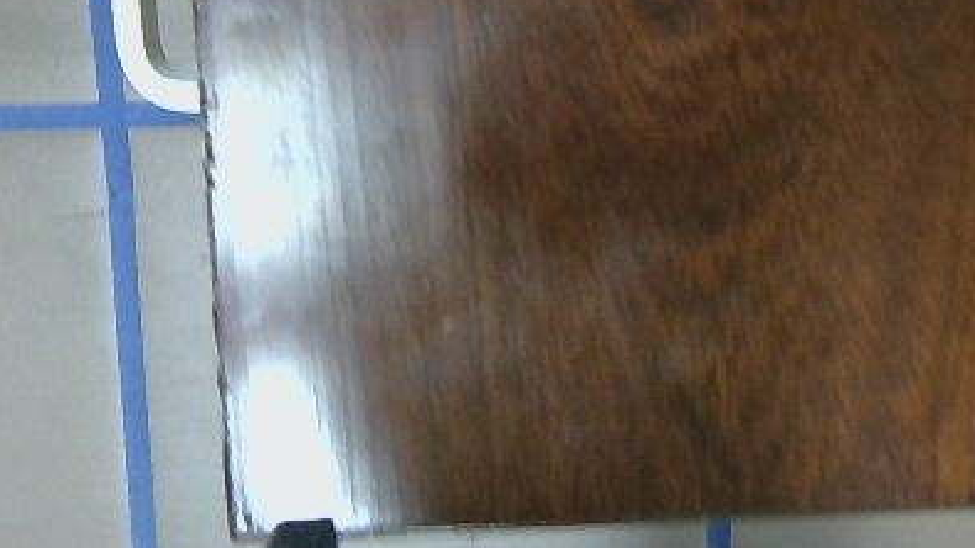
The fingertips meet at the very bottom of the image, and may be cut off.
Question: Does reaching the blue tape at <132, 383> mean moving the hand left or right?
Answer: For the blue tape at <132, 383>, it's left.

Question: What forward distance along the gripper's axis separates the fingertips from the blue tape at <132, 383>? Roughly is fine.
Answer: 30 centimetres more.

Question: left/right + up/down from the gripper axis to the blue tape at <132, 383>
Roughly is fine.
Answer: Move the gripper 20 centimetres left and 8 centimetres down.

